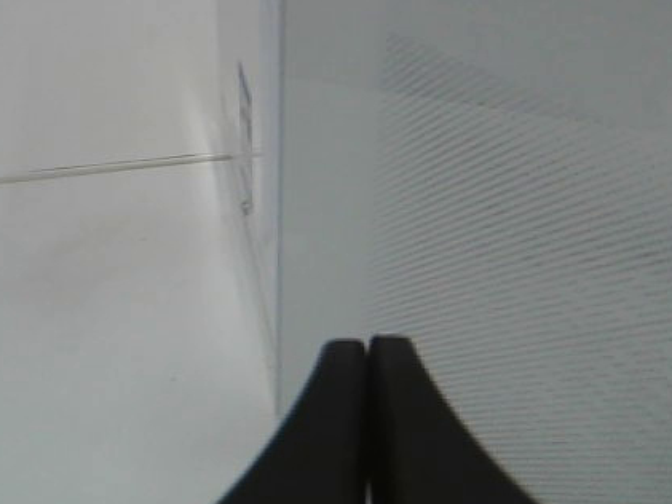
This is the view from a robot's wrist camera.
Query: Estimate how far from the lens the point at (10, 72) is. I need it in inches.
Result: 26 in
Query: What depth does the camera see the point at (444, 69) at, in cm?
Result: 19 cm
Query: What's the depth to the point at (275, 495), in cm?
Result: 8 cm
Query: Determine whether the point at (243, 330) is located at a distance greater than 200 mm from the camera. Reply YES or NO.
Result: YES
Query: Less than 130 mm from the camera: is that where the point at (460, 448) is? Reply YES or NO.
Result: YES
